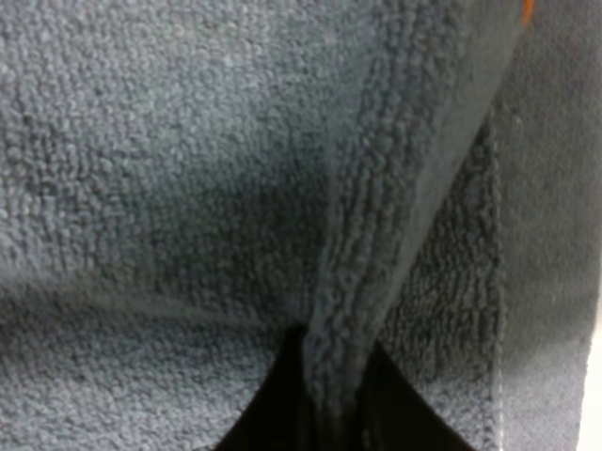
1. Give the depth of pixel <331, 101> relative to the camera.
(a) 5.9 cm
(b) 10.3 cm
(b)
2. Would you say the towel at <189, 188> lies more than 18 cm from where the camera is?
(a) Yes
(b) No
(b)
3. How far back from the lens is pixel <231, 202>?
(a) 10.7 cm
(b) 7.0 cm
(a)
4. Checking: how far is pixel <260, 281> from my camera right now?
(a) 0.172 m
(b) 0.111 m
(b)
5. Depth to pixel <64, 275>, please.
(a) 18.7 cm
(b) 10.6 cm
(b)
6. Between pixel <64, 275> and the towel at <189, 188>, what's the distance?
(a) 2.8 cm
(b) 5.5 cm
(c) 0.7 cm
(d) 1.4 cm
(a)
